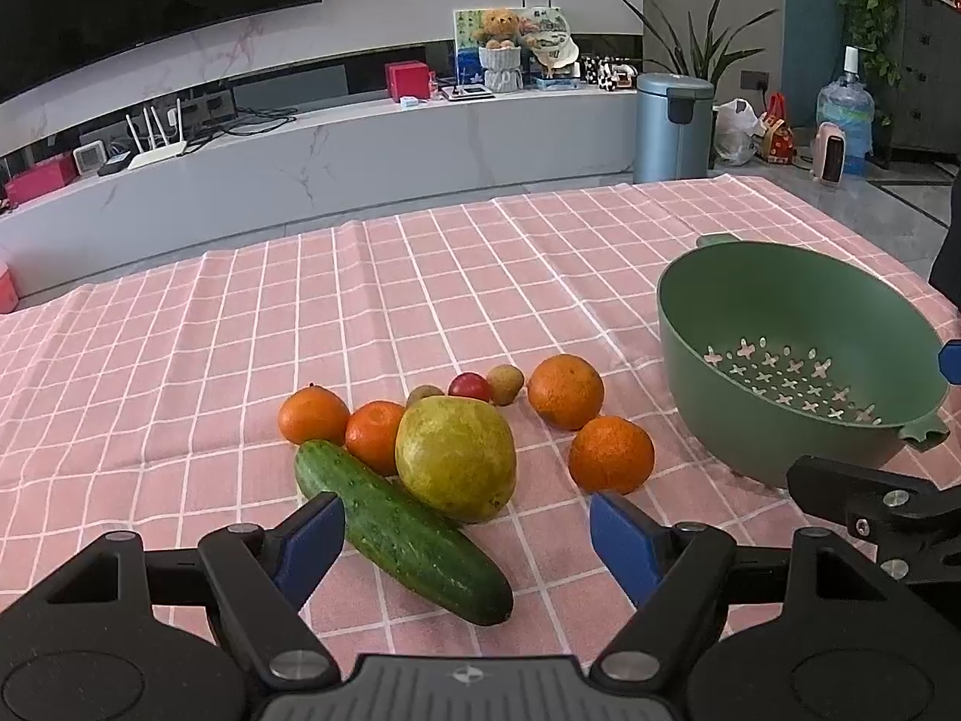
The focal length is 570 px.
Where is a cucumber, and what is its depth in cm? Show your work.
Pixel: (394, 529)
Edges: (379, 566), (424, 504)
Size in pixels = √((424 - 379)² + (566 - 504)²) = 77 px
True size ≈ 3.6 cm
Depth = focal length × true size / size in pixels = 570 × 3.6 / 77 = 26.6 cm
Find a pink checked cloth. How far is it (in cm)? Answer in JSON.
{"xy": [125, 403], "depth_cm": 39.1}
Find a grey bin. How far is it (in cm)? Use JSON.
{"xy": [672, 103], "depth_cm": 140.7}
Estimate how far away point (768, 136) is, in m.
1.901
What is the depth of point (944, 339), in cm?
37.7
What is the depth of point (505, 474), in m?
0.263
